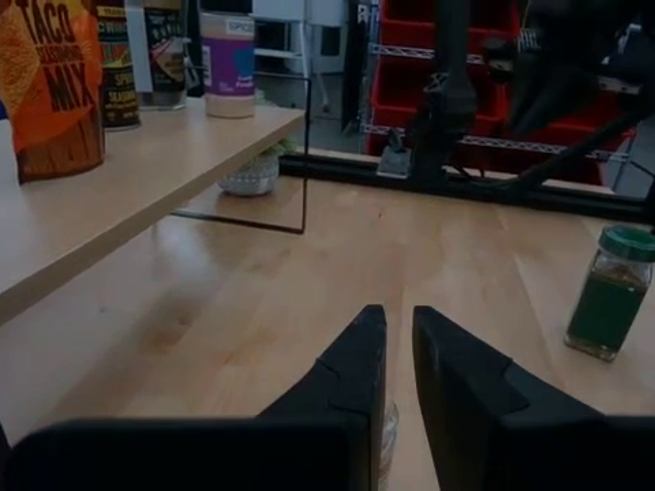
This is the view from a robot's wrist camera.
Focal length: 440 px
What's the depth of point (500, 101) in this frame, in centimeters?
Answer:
That's 182.1 centimeters.
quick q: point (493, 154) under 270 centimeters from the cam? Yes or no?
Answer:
Yes
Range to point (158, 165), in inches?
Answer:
Close to 11.1 inches.
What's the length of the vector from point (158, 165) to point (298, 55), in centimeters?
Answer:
Approximately 497.1 centimeters.
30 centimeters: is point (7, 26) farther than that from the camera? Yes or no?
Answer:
No
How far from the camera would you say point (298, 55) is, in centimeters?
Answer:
482.4 centimeters from the camera.
